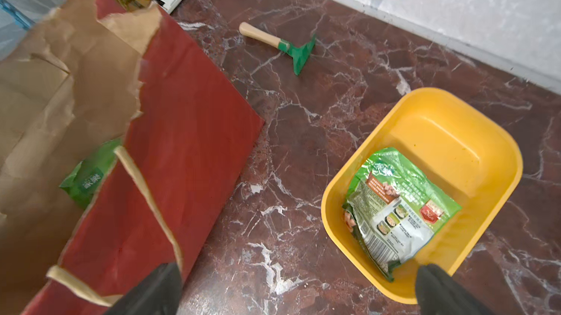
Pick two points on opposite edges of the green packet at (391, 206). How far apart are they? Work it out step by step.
Physical size ≈ 12.7 cm
Opposite edges: (358, 242), (423, 173)
Size in pixels = √((423 − 358)² + (242 − 173)²) = 95 px
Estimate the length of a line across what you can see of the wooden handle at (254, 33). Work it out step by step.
Physical size ≈ 8.6 cm
Opposite edges: (239, 26), (278, 44)
Size in pixels = √((278 − 239)² + (44 − 26)²) = 43 px
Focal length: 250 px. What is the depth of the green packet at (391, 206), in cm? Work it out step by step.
Distance from the camera = focal length × physical size ÷ size in pixels = 250 × 12.7 ÷ 95 = 33.4 cm
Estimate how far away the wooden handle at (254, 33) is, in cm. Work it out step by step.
Distance from the camera = focal length × physical size ÷ size in pixels = 250 × 8.6 ÷ 43 = 50.0 cm
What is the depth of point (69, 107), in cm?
28.1
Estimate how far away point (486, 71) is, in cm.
41.2
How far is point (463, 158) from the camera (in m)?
0.372
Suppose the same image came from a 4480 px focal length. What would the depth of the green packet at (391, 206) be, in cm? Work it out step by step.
Distance from the camera = focal length × physical size ÷ size in pixels = 4480 × 12.7 ÷ 95 = 598.9 cm
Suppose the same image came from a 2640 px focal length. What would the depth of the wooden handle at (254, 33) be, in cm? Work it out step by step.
Distance from the camera = focal length × physical size ÷ size in pixels = 2640 × 8.6 ÷ 43 = 528.0 cm
